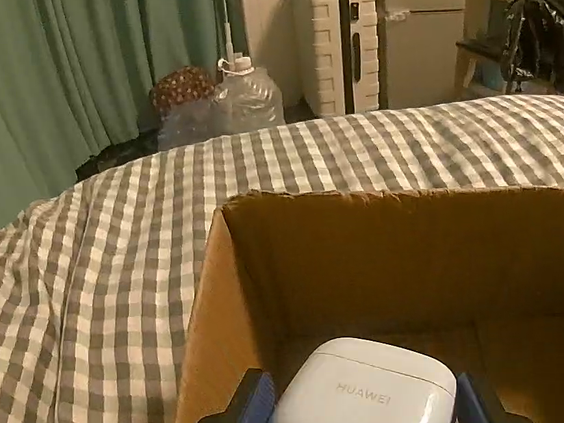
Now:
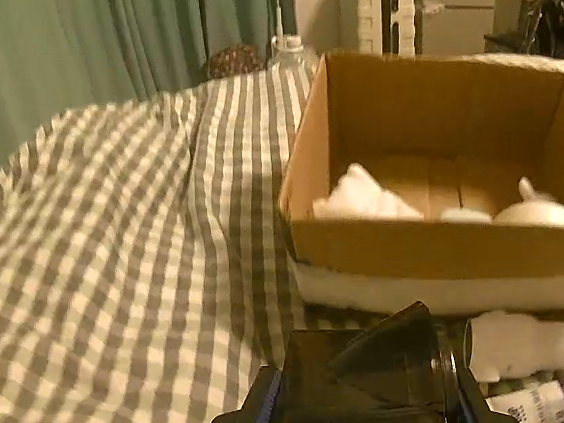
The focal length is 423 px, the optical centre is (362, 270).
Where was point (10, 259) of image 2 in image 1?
out of view
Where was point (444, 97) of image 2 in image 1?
[471, 259]
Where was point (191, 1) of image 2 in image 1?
[133, 23]
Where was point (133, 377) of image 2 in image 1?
out of view
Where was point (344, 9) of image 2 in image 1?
[299, 20]
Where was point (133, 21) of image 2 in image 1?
[71, 50]
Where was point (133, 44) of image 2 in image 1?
[73, 75]
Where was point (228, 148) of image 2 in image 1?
[108, 338]
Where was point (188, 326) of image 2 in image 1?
out of view
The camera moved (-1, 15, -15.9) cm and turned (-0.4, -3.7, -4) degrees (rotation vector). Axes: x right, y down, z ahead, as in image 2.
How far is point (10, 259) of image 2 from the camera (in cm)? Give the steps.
In image 1: out of view, so can't triangulate
Estimated depth ≈ 19.5 cm
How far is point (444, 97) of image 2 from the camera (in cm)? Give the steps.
In image 1: (471, 259)
Lens distortion: too large to triangulate
Estimated depth ≈ 34.7 cm
